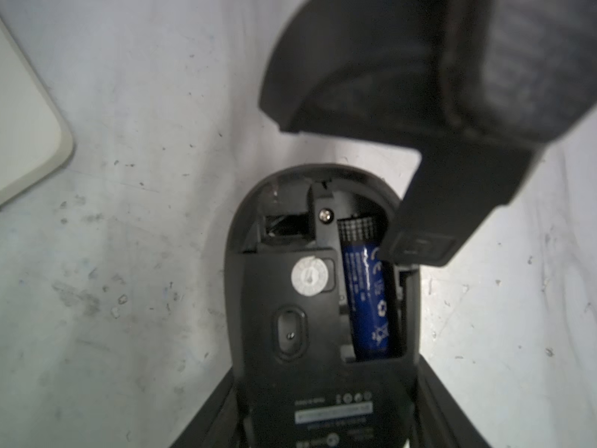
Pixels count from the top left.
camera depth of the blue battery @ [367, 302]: 6.5 cm
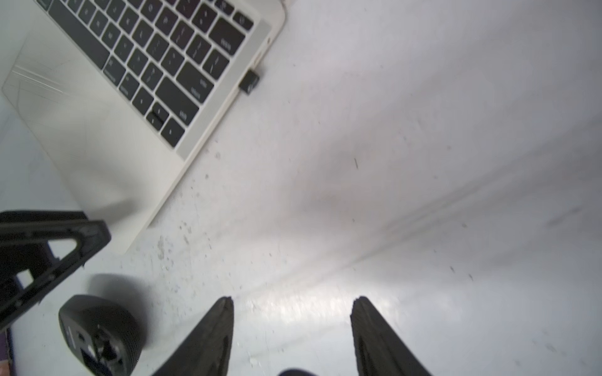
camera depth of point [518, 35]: 10.7 cm
